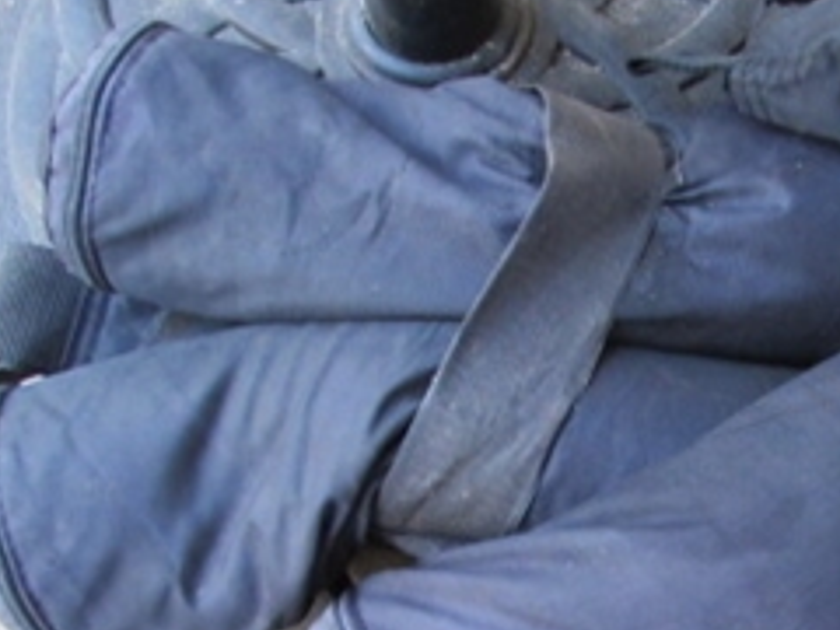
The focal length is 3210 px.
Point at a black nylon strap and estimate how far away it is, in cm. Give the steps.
Pixel: (530, 334)
Edges: (432, 537), (631, 120)
Size in the image = √((631 - 432)² + (537 - 120)²) = 462 px
True size ≈ 15.7 cm
Distance = focal length × true size / size in the image = 3210 × 15.7 / 462 = 109.1 cm
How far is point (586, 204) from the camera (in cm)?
108.8
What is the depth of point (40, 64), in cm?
120.8
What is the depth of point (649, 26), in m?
1.223
